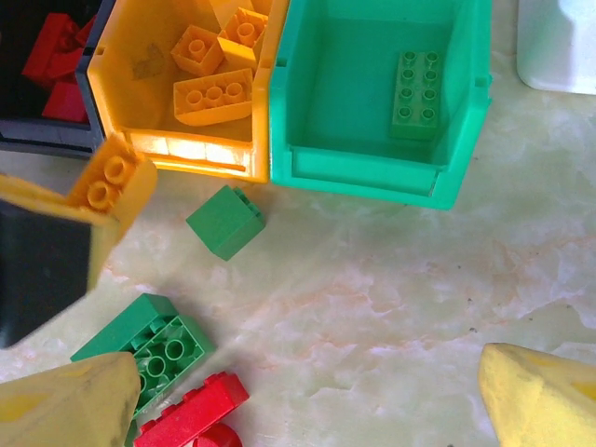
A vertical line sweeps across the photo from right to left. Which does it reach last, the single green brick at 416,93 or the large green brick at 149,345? The large green brick
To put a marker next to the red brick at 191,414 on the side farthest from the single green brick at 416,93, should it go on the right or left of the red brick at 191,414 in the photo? Left
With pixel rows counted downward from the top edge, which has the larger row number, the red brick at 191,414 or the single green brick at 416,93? The red brick
